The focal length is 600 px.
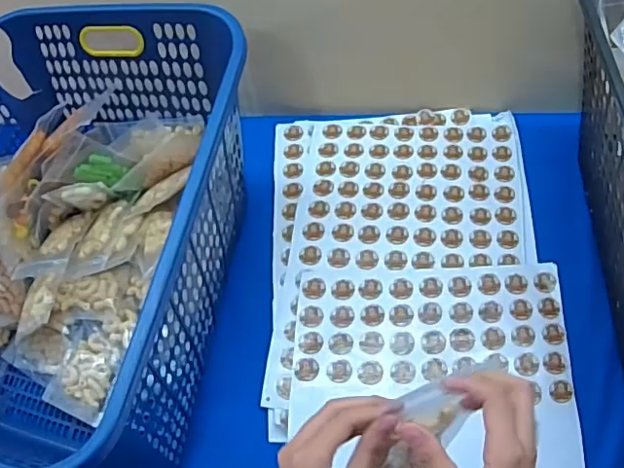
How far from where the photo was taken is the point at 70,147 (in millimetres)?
785

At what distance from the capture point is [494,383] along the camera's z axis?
358 mm

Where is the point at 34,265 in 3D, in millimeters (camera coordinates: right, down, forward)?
(-396, 56, 789)

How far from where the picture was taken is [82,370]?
73.4cm

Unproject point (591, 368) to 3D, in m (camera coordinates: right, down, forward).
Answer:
(0.348, 0.181, 0.688)

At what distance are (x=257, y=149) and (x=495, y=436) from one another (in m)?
0.712

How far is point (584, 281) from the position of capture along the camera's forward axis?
0.753 meters

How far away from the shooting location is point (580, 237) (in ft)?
2.583

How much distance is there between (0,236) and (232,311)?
0.350 metres

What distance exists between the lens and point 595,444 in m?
0.629

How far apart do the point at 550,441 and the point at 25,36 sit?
0.886m

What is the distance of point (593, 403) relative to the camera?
2.168ft

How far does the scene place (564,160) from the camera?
2.827ft

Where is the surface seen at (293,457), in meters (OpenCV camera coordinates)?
(-0.013, 0.141, 0.357)

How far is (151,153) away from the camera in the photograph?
791 millimetres
